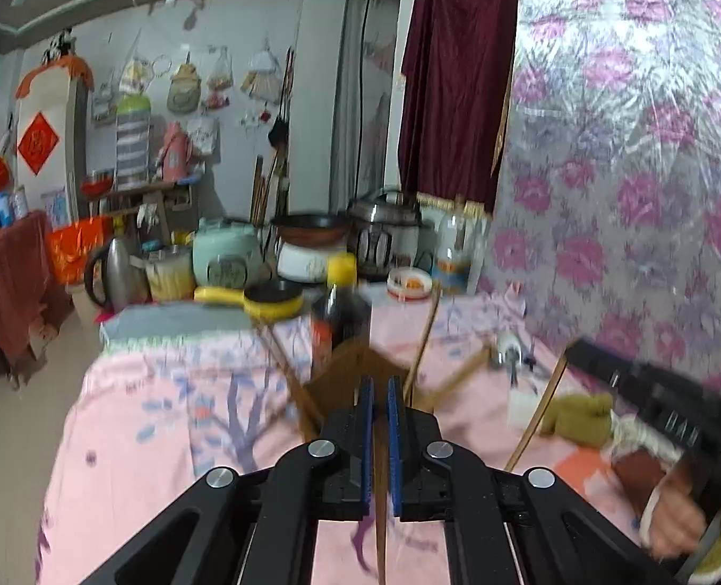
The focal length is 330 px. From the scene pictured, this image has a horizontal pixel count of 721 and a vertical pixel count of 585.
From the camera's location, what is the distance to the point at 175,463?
36.7 cm

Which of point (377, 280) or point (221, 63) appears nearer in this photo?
point (377, 280)

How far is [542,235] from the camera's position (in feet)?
2.156

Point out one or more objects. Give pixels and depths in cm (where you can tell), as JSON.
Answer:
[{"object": "brown chopstick", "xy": [380, 515]}, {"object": "wooden chopstick holder", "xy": [345, 375], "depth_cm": 35.3}]

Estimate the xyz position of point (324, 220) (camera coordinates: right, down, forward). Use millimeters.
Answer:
(-118, -234, 1048)

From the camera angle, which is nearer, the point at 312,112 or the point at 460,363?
the point at 460,363

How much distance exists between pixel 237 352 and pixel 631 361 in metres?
0.621

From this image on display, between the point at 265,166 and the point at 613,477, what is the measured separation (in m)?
2.526

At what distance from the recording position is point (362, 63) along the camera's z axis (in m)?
1.953

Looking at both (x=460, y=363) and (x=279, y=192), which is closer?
(x=460, y=363)

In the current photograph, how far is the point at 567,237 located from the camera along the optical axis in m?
0.592

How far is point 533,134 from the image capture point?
0.608 m

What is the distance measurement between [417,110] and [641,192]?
837mm

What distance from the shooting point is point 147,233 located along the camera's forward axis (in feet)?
5.608

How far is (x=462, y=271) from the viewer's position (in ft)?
2.899

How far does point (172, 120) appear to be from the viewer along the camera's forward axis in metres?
1.808

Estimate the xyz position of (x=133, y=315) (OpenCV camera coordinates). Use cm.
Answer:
(-61.6, 5.5, 72.8)

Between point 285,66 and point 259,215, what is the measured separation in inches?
45.43
